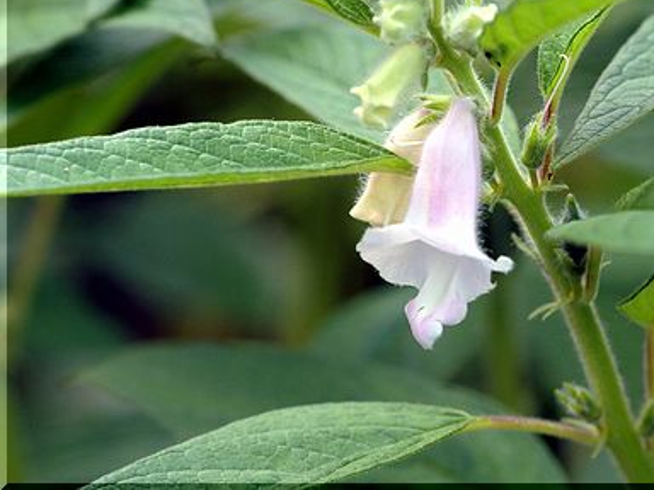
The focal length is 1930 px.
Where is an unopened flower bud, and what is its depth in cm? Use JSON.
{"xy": [394, 186], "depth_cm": 26.7}
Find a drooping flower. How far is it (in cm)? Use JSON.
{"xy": [440, 230], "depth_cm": 24.9}
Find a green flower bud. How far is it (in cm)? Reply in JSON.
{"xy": [390, 85], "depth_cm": 25.0}
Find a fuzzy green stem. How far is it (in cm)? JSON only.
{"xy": [562, 286], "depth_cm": 27.0}
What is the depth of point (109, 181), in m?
0.237
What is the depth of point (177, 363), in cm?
36.8
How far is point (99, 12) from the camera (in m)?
0.362
